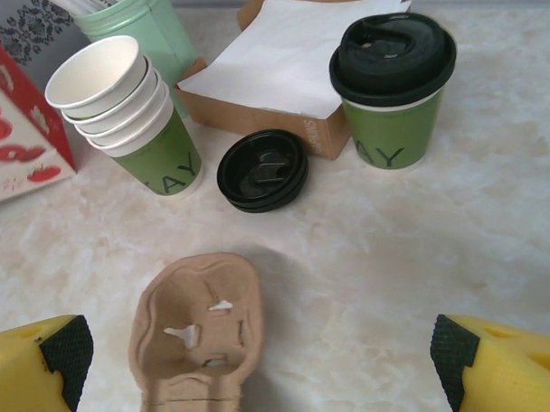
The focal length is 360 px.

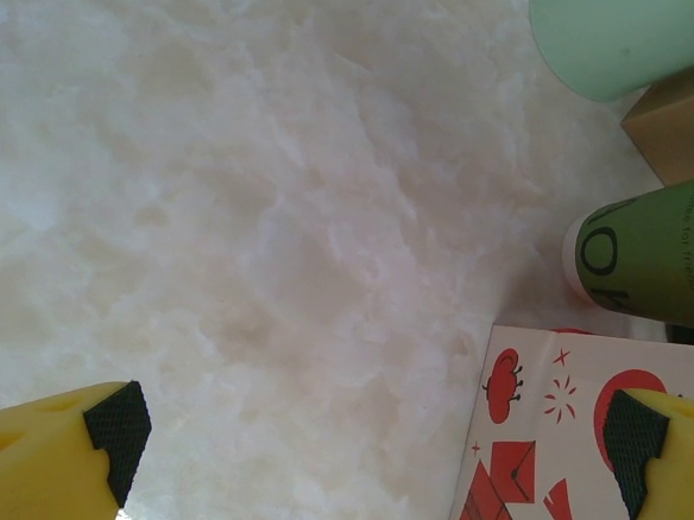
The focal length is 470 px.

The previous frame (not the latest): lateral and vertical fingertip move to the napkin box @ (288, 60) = right 1.3 inches and up 1.5 inches
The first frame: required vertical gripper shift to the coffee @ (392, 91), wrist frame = up 1.3 inches
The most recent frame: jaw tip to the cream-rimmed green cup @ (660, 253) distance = 7.3 inches
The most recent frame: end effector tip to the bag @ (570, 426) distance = 5.1 inches
